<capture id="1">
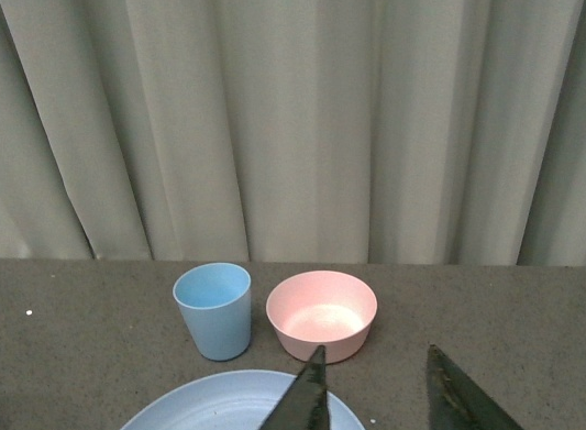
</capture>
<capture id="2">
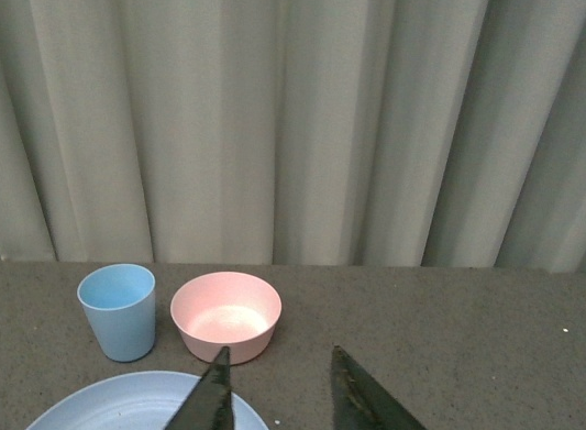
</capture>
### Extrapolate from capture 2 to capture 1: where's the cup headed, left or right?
right

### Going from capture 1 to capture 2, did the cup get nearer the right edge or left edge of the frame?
left edge

